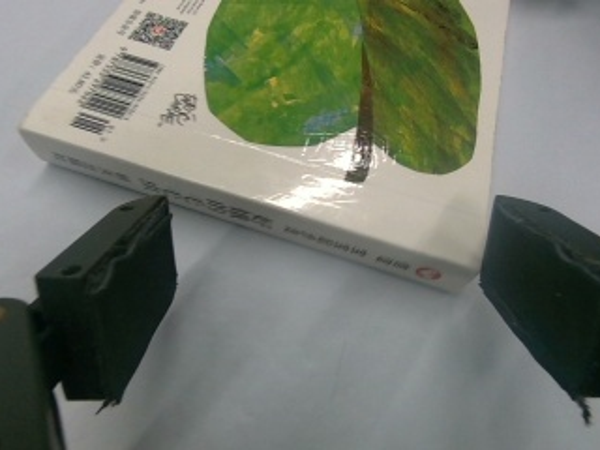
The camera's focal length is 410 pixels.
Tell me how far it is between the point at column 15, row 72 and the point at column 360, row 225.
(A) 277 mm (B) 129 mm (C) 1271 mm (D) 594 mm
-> (B) 129 mm
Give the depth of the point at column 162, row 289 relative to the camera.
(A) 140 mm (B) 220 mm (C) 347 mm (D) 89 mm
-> (D) 89 mm
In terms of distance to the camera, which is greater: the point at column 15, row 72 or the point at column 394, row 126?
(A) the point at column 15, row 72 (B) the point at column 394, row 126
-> (A) the point at column 15, row 72
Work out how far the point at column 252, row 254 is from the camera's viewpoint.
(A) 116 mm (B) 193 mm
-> (A) 116 mm
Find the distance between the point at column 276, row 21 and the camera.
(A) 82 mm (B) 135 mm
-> (B) 135 mm
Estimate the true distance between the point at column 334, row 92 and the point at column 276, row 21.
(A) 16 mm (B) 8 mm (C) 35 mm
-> (C) 35 mm
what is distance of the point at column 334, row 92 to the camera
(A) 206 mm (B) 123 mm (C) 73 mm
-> (B) 123 mm
